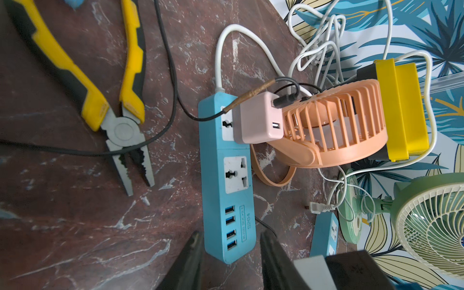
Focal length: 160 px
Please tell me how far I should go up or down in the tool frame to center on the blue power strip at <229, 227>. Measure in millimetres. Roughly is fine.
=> down 51 mm
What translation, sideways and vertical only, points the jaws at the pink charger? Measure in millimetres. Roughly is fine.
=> right 25 mm / up 39 mm
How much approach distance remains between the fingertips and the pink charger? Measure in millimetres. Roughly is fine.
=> 81 mm
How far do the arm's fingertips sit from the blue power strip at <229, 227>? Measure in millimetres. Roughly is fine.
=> 68 mm
